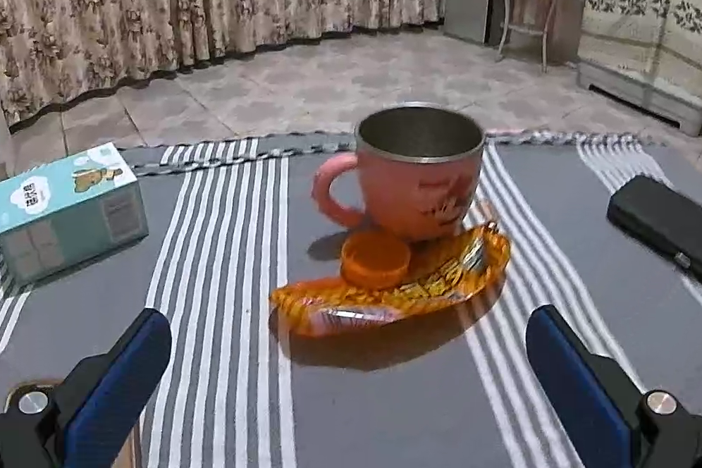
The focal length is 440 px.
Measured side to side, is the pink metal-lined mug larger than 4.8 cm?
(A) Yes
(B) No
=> (A)
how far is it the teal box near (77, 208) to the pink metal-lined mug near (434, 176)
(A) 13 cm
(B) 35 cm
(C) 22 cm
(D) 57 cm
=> (C)
